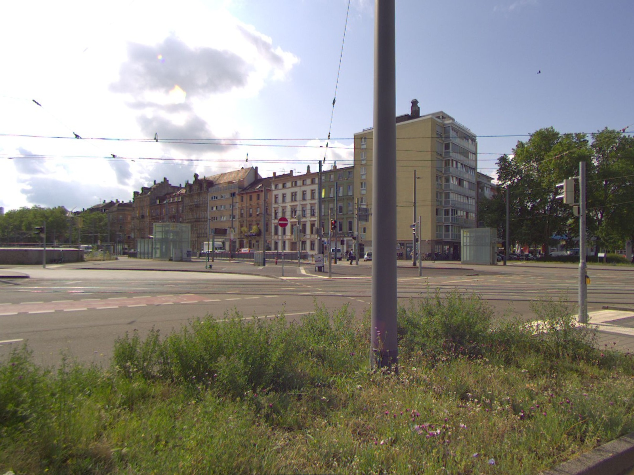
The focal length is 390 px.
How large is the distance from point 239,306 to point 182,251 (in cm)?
3727

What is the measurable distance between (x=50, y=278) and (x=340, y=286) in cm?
1308

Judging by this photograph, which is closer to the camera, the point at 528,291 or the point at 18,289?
the point at 18,289

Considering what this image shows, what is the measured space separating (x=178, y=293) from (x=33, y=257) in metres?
29.1

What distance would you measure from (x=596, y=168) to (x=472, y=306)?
7111 cm

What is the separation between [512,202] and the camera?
61.1 metres

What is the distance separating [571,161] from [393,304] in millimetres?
54747

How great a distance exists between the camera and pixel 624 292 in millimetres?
14244

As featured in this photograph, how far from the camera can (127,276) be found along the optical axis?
61.5 ft

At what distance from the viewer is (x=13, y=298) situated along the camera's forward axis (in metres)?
10.6

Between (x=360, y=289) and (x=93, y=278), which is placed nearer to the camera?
(x=360, y=289)

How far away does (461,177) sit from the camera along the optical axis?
230 ft

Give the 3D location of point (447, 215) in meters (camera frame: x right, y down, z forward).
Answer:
(22.16, -3.65, 66.70)

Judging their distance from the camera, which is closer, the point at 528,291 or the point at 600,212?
the point at 528,291

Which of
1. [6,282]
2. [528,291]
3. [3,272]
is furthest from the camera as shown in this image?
[3,272]

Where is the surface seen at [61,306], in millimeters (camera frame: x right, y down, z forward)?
(-6170, 1599, 9334)

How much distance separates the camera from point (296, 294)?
41.1 feet

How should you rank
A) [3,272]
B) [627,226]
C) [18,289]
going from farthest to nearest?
[627,226] > [3,272] > [18,289]

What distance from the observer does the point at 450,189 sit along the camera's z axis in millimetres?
66744

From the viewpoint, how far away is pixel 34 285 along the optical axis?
1439 cm

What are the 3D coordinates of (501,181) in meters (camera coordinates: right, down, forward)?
(29.91, -8.72, 63.83)

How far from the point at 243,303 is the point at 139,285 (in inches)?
242

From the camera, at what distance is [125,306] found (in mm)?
9678
